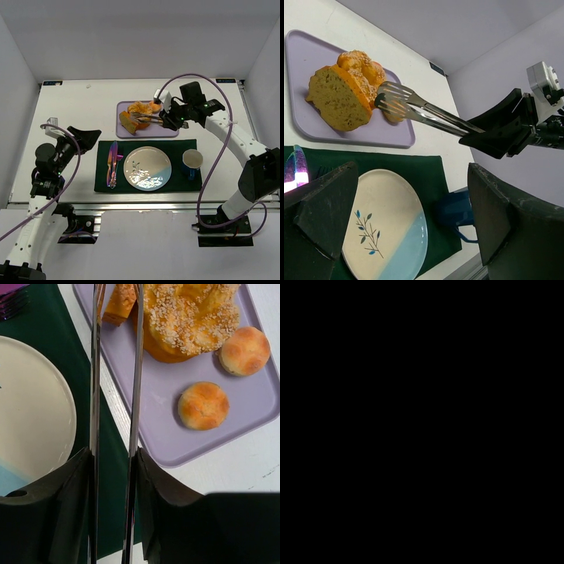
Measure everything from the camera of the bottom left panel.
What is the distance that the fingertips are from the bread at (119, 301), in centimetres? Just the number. 16.8
